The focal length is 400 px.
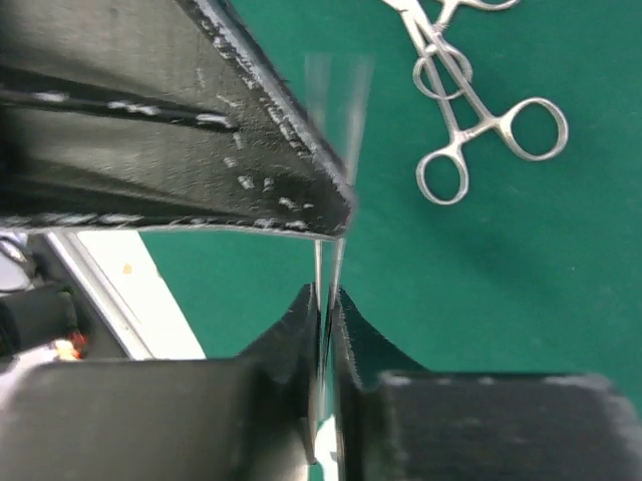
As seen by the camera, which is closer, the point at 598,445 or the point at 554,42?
the point at 598,445

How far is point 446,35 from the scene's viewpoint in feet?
0.63

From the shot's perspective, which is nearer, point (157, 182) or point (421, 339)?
point (157, 182)

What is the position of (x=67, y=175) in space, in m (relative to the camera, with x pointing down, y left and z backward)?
(-0.014, 0.051, -0.076)

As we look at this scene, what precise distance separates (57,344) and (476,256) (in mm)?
434

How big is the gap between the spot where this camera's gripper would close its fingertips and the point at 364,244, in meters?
0.09

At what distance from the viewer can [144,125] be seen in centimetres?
7.4

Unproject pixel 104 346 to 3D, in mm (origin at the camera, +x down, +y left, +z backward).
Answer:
(106, 239, -416)

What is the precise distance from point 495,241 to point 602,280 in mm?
49

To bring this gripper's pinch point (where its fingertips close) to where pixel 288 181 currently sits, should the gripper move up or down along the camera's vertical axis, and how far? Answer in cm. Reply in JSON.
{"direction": "up", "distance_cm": 3.2}

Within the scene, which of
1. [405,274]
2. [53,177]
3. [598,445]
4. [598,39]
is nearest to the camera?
[598,445]

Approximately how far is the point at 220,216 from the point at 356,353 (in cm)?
4.1

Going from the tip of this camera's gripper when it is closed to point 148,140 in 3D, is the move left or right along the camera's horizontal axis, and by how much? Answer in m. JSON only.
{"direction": "left", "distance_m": 0.033}

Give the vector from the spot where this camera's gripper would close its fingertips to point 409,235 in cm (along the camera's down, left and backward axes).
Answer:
(-2.4, -4.7, -7.2)

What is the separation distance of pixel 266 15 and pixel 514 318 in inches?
8.98

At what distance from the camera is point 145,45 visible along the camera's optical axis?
67 millimetres

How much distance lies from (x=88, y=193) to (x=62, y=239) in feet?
1.38

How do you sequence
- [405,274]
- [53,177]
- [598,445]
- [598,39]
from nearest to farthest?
[598,445] → [53,177] → [598,39] → [405,274]

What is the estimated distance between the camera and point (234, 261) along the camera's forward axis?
0.30 meters

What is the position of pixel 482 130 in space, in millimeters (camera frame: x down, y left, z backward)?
(-56, -74, -190)

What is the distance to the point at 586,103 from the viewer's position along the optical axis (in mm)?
168

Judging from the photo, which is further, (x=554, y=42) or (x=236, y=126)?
(x=554, y=42)

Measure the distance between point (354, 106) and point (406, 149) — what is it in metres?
0.04

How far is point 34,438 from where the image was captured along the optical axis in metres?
0.03

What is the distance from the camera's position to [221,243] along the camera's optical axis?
0.983 feet

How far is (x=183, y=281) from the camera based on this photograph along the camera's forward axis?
33.3 cm

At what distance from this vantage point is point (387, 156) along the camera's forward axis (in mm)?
219
